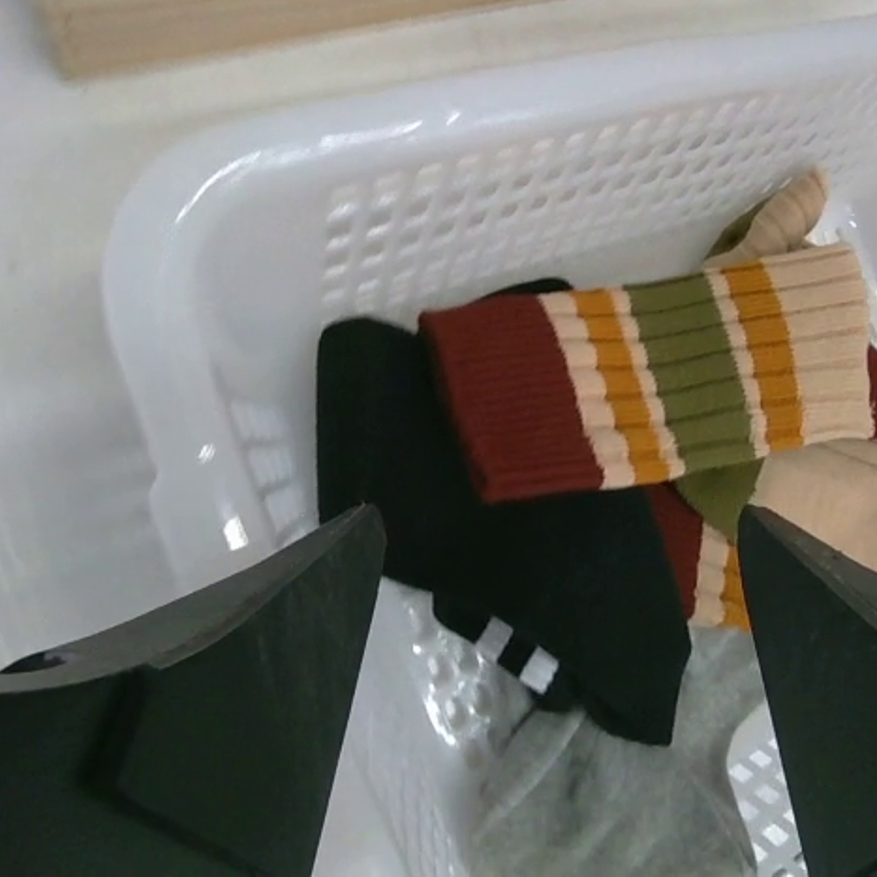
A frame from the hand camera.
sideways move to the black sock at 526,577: Left 0.002 m
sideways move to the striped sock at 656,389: Right 0.041 m
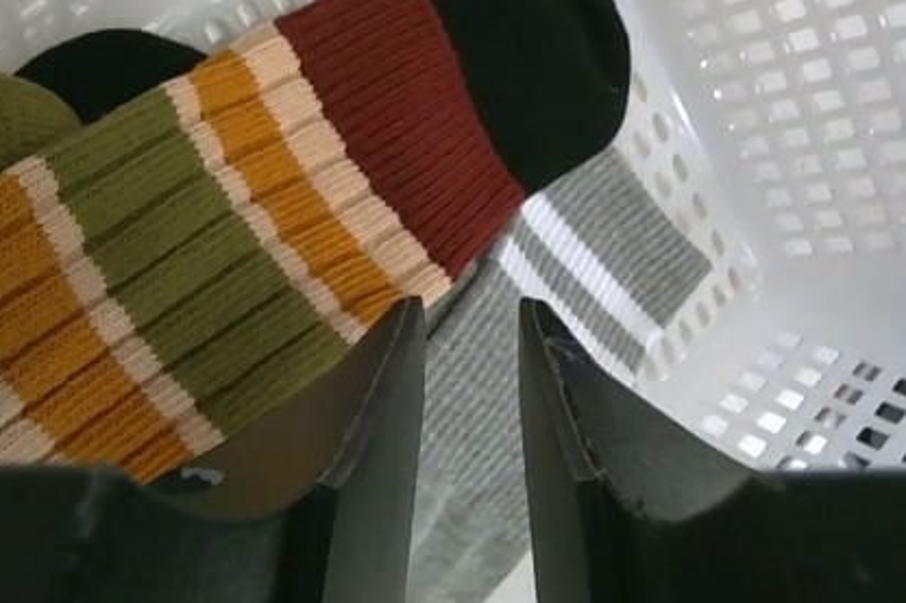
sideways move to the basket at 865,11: Right 0.117 m
